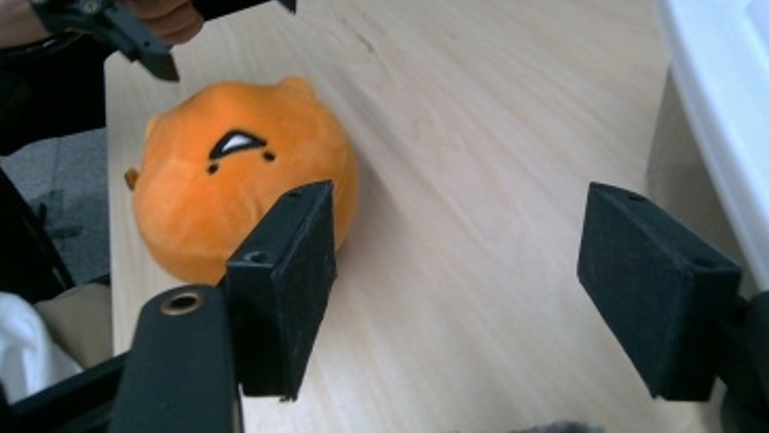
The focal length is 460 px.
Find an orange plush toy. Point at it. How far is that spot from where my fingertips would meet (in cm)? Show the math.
Where the fingertips would meet: pixel (450, 215), depth ≈ 11.2 cm
Orange plush toy: pixel (250, 142), depth ≈ 22.7 cm
Forward = object depth − fingertip depth = 22.7 − 11.2 = 11.5 cm
Right of the fingertips ≈ -9.0 cm
Down from the fingertips ≈ -2.8 cm
Total distance = √(forward² + right² + down²) = √(11.5² + (-9.0)² + (-2.8)²) = 14.9 cm
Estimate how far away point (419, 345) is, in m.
0.253
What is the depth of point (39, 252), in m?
0.513
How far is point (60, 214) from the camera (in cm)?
134.5
